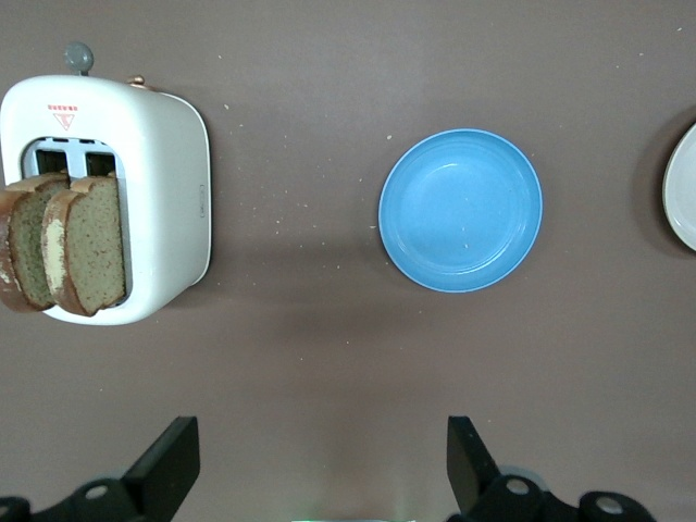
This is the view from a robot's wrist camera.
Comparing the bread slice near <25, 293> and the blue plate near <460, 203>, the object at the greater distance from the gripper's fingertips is the blue plate.
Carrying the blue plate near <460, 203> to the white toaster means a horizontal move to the left in the frame.
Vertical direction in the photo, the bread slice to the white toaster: up.
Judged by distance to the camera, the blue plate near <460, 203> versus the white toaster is farther.
